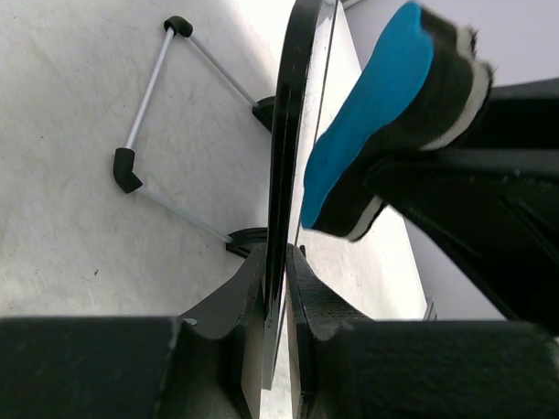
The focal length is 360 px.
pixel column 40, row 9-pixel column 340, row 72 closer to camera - pixel column 40, row 9
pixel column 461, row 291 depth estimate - 812 mm
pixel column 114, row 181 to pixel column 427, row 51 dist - 174 mm
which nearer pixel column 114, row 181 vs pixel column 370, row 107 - pixel column 370, row 107
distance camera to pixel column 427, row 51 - 84 mm
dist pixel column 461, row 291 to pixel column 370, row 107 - 841 mm
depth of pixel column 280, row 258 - 110 mm
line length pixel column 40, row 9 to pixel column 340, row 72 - 534 mm
